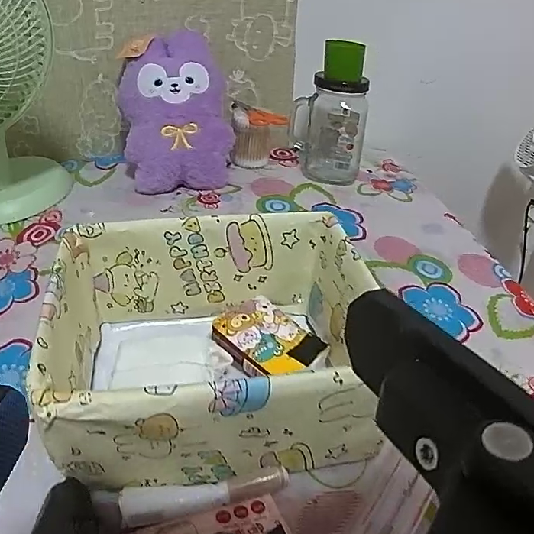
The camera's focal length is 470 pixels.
the pale yellow fabric box camera range (cm)	33.8
the purple plush rabbit distance to camera (cm)	55.4
object width the purple plush rabbit (cm)	12.5
the pale yellow fabric box at (x=119, y=271) to the purple plush rabbit at (x=169, y=95) dist (cm)	30.0
